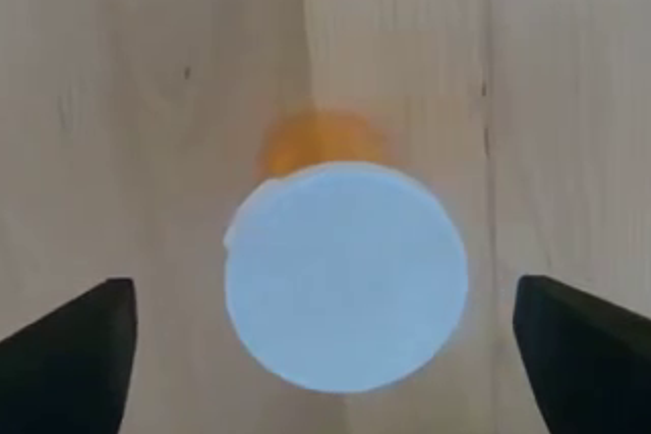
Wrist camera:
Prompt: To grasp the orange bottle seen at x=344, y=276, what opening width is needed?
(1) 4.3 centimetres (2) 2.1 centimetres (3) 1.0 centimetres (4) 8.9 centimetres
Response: 1

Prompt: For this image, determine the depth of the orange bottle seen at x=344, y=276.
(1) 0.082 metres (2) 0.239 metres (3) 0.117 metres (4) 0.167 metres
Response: 3

